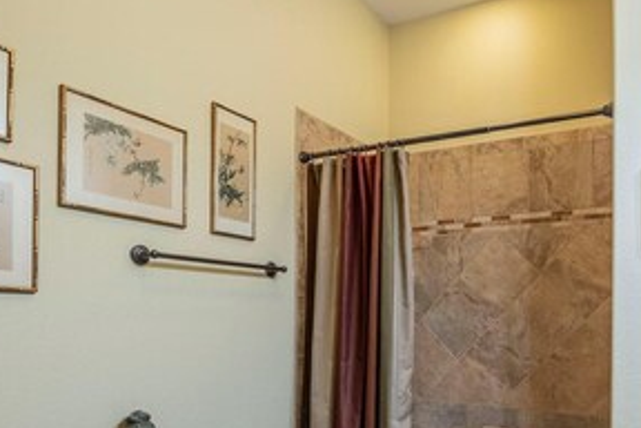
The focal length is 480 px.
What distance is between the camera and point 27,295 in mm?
1672

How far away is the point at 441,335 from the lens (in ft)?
8.39

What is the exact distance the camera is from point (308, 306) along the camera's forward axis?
95.7 inches

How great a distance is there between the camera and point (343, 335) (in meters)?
2.22

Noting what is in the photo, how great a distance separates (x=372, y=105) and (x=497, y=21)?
33.5 inches

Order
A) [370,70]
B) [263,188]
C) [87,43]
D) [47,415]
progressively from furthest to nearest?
[370,70]
[263,188]
[87,43]
[47,415]

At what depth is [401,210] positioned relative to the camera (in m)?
2.19

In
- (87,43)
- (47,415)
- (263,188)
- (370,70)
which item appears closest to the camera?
(47,415)

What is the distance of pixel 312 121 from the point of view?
104 inches

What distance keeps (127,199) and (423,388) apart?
5.47 ft

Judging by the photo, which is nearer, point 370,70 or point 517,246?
point 517,246

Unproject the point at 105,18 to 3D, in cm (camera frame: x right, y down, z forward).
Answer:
(-61, -59, 200)

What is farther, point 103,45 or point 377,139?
point 377,139

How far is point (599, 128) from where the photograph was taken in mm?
2219

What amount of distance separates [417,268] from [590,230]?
0.99 metres

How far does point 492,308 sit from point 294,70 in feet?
4.98

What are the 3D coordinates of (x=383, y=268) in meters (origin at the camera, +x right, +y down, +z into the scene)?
(0.31, 0.25, 2.15)

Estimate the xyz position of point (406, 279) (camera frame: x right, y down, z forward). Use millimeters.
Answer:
(411, 302, 2152)

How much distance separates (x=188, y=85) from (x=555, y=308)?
1.85 metres

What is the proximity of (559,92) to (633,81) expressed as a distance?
100cm

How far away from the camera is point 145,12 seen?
2.11m

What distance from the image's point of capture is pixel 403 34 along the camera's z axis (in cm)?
320

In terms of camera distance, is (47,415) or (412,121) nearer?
(47,415)
